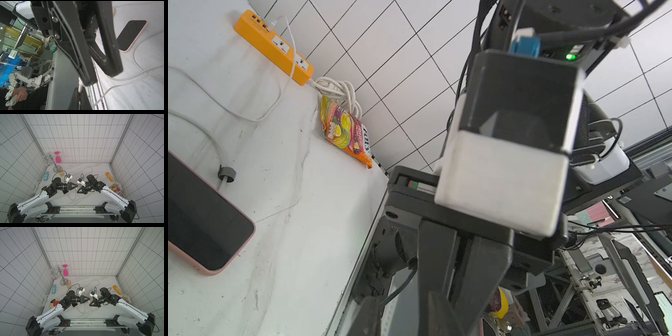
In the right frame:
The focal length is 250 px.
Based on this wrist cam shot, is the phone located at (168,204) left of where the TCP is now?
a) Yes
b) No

a

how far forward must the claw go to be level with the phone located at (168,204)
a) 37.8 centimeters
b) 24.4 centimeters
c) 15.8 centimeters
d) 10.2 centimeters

c

